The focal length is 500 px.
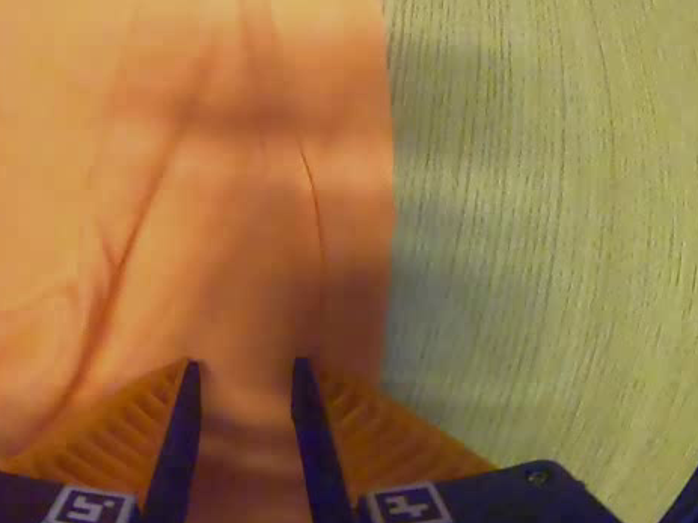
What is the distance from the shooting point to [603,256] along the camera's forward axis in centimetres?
16.7

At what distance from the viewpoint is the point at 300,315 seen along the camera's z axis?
14.6cm

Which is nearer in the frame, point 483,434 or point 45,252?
point 45,252

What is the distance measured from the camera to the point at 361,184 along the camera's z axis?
5.97 inches

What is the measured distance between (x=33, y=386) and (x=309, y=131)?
0.130 metres

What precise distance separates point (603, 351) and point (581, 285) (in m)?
0.032

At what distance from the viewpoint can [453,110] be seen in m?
0.160

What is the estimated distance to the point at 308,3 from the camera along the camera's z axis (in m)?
0.151

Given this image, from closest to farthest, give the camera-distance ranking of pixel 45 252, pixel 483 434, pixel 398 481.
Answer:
pixel 398 481 → pixel 45 252 → pixel 483 434

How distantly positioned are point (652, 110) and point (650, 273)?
0.259 ft

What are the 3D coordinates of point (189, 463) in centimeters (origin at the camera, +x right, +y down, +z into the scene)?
(-3.7, 6.1, 11.0)

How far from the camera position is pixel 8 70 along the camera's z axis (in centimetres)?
13.0

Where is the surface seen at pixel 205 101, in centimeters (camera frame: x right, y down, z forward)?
(-4.6, -5.8, 14.2)

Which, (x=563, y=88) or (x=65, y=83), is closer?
(x=65, y=83)

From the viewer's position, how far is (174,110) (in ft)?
0.460

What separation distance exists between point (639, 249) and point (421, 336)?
98 millimetres

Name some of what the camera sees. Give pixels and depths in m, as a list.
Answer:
- shirt [67, 110]: 0.134 m

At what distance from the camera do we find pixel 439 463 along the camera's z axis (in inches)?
3.97
